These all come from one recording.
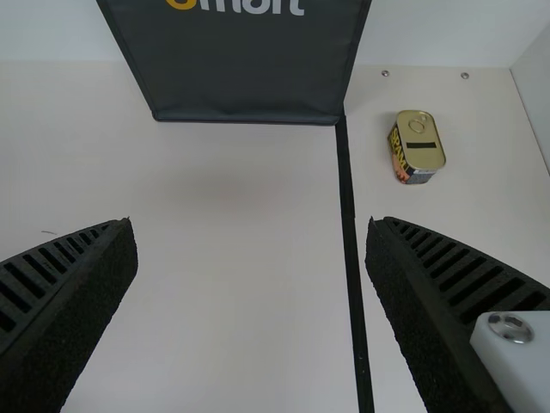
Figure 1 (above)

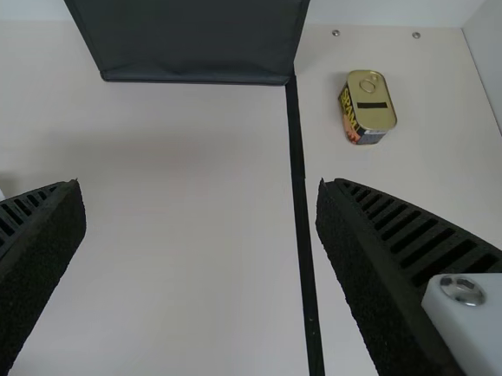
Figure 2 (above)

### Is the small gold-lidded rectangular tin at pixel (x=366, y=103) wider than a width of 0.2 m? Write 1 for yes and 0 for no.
0

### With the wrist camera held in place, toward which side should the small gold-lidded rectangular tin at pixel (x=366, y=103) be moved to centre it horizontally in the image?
left

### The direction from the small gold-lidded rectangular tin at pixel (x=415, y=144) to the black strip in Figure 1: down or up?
down

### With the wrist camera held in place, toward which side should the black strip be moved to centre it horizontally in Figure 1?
left

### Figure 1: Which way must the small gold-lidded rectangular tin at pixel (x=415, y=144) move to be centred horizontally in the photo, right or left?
left

